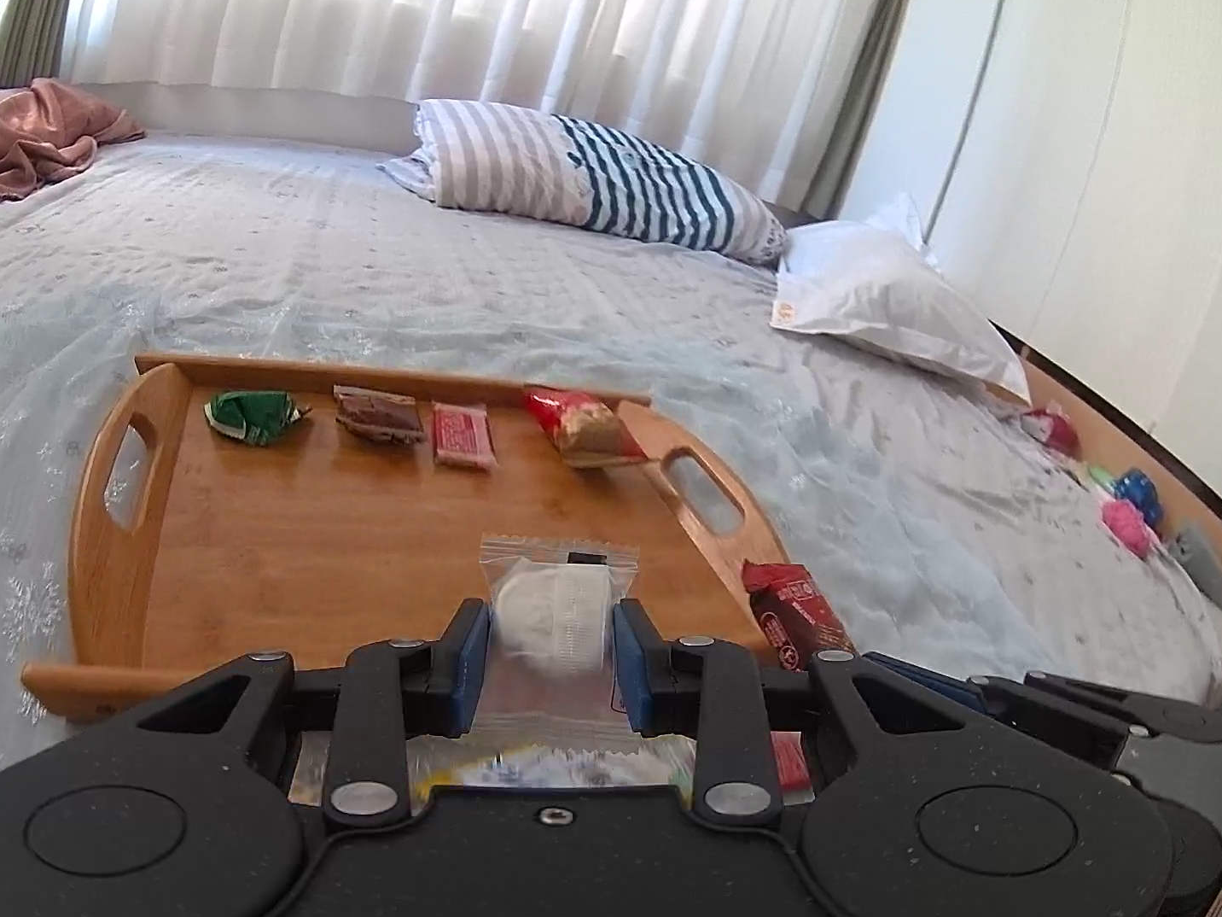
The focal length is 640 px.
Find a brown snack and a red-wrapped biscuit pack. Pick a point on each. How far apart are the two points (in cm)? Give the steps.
Brown snack: pixel (379, 419), depth ~ 35.5 cm
Red-wrapped biscuit pack: pixel (585, 427), depth ~ 38.7 cm
Gap in the image plane ~ 11.9 cm
Depth gap = 38.7 - 35.5 = 3.2 cm
Total distance = sqrt(gap in the image plane**2 + depth gap**2) = sqrt(11.9**2 + 3.2**2) = 12.3 cm
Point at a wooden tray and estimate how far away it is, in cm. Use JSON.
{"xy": [286, 546], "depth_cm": 27.6}
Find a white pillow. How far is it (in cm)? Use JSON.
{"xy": [891, 297], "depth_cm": 94.6}
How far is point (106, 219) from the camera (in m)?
0.608
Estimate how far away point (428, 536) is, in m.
0.313
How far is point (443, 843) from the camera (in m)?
0.054
